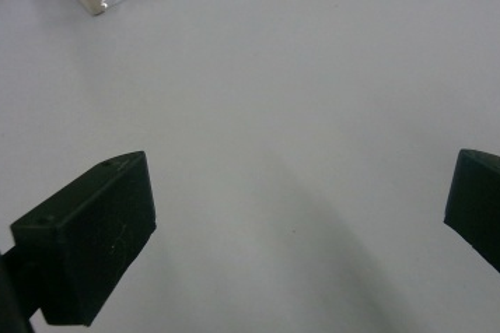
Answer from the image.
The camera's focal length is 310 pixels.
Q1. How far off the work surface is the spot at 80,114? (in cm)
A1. 0.0 cm

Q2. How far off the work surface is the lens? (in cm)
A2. 15.5 cm

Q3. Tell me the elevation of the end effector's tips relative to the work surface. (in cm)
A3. 5.3 cm

